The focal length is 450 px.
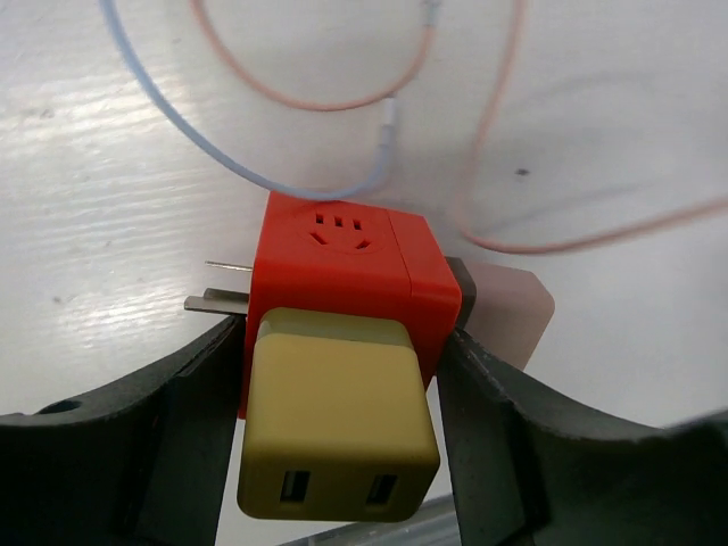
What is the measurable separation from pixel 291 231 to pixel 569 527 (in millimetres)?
102

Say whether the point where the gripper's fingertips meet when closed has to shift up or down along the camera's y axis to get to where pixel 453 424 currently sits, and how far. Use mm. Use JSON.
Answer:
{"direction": "down", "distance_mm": 22}

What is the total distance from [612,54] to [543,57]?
39 millimetres

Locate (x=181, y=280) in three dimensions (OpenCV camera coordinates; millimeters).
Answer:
(-83, 2, 204)

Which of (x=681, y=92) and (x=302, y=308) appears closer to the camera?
(x=302, y=308)

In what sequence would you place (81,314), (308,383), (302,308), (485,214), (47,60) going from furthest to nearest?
(485,214)
(81,314)
(47,60)
(302,308)
(308,383)

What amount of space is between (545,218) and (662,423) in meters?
0.18

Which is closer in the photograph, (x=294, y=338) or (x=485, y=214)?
(x=294, y=338)

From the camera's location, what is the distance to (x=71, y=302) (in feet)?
0.64

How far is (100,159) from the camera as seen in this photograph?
0.18 meters

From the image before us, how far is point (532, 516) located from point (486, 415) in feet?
0.08

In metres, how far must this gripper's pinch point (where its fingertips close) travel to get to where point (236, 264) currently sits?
0.08

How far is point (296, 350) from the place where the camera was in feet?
0.35

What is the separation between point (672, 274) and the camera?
0.869 feet

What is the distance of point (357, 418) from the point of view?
0.09 metres

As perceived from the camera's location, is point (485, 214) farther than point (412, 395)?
Yes

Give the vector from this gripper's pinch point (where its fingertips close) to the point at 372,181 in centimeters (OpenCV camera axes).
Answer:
(1.1, -6.3, 6.2)

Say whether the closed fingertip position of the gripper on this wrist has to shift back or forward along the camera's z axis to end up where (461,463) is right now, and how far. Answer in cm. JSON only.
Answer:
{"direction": "back", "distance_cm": 3.9}

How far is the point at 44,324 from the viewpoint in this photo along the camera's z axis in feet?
0.64

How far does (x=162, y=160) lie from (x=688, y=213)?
0.932 feet

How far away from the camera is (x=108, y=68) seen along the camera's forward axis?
17.7 centimetres

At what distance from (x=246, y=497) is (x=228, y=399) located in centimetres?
3.5

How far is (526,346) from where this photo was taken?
0.16 m

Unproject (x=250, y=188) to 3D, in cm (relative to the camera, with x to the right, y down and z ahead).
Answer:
(-5.0, -3.9, 20.0)

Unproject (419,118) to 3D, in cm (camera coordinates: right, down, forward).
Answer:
(2.7, -7.4, 20.9)

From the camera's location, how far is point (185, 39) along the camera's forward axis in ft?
0.59

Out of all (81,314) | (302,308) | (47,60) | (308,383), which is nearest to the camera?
(308,383)
